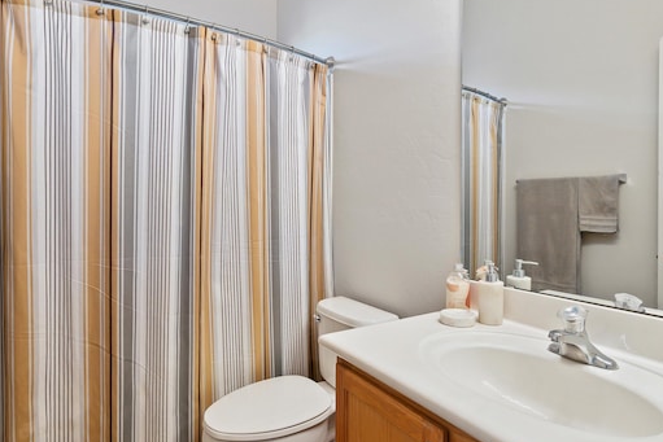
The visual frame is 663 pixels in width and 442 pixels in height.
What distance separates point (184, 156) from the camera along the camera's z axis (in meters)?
1.43

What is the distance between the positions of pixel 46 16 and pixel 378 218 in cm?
136

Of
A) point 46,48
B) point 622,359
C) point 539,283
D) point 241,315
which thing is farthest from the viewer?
point 241,315

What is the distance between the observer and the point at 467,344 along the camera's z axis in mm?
904

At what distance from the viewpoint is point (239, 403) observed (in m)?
1.32

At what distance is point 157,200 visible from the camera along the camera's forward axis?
1373mm

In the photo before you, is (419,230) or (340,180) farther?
(340,180)

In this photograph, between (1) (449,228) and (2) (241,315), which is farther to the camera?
(2) (241,315)

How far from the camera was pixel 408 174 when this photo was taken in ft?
4.41

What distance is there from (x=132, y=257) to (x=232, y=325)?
483 millimetres

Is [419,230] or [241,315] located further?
[241,315]

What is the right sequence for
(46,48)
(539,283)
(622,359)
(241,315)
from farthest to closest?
(241,315)
(46,48)
(539,283)
(622,359)

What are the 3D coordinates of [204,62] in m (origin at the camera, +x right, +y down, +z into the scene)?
(-0.51, -0.63, 1.44)

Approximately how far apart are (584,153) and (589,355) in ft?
1.60

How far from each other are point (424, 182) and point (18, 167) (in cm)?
136

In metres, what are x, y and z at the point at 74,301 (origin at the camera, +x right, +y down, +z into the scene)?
(-0.89, 0.28, 1.27)

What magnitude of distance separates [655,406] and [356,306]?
1001 millimetres

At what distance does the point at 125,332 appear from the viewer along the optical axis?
1337mm

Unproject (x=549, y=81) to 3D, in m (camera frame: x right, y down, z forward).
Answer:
(0.60, -0.38, 0.97)

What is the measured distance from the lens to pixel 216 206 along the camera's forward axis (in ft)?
4.86

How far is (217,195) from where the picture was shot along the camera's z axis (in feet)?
4.86

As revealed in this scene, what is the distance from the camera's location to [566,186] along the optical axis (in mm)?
941

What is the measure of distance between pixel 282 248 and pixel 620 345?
1221mm
